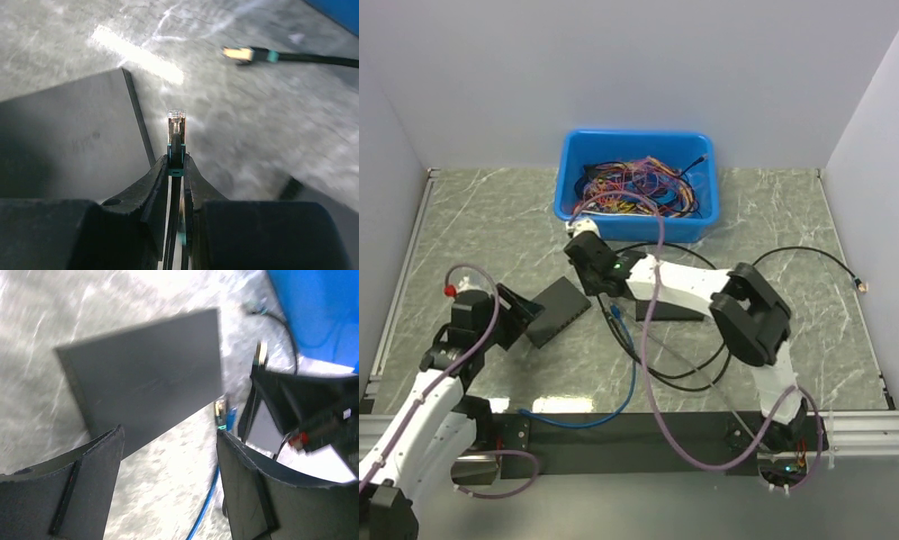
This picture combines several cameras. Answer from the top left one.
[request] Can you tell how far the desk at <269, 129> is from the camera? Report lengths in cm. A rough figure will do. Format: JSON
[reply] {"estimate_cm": 20}
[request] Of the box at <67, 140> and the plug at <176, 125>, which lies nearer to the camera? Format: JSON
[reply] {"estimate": "plug"}
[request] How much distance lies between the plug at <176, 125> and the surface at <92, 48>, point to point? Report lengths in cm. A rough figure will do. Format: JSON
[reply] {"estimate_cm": 11}
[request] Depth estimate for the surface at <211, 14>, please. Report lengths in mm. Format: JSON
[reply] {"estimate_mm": 185}
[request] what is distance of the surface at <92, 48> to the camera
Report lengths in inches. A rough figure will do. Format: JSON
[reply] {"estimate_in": 7}
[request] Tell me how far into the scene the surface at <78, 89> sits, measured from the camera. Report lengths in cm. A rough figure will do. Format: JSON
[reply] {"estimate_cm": 17}
